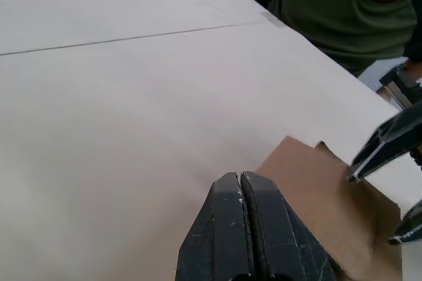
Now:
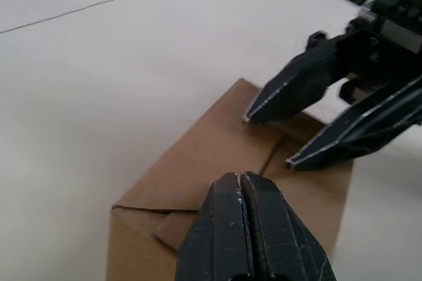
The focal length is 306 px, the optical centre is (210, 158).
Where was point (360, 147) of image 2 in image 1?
moved
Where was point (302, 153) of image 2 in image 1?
moved
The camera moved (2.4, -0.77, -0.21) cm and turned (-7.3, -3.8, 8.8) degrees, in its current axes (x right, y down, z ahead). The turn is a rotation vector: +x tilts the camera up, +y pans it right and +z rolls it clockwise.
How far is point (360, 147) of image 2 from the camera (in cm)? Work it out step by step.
Match in image 1: it moved, so can't triangulate
Depth by eye ≈ 11.9 cm
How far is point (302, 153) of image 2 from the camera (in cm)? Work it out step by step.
Match in image 1: it moved, so can't triangulate
Depth by eye ≈ 12.3 cm
